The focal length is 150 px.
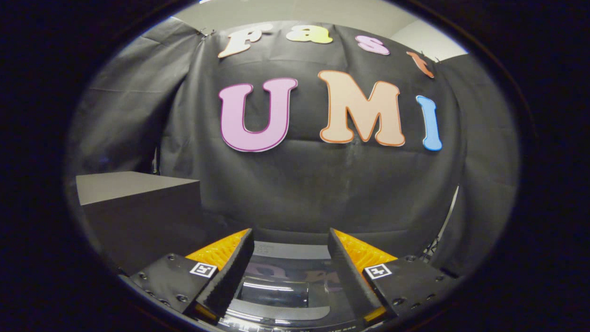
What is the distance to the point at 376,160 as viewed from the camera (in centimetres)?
48.2

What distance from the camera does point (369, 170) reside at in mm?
487

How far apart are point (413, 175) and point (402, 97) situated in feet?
1.20

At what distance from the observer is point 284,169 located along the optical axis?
1.695 feet

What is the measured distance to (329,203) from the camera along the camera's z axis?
20.06 inches

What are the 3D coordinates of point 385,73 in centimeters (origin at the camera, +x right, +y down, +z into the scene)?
(37.1, -44.8, 44.6)

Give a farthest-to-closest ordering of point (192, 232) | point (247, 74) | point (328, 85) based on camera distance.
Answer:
1. point (247, 74)
2. point (328, 85)
3. point (192, 232)

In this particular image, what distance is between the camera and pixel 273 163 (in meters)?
0.52

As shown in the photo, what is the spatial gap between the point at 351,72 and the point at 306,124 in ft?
1.01

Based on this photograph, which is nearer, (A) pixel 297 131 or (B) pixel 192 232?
(B) pixel 192 232

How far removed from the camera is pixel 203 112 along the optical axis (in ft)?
1.75

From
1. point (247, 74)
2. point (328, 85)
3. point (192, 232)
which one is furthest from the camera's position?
point (247, 74)

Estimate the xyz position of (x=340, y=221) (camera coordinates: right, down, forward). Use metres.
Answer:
(0.166, 0.229, 0.511)

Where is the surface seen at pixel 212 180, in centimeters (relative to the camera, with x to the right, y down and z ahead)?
(-33.3, 6.5, 56.3)

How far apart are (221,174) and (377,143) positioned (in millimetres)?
586

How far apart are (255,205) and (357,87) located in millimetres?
611

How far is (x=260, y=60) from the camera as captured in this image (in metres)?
0.47

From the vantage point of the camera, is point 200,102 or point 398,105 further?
point 200,102

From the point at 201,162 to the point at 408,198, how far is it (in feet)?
2.81

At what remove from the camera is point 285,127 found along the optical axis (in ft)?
1.59

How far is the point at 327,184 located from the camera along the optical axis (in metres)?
0.50

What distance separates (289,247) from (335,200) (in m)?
0.24

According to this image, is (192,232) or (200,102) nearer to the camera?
(192,232)
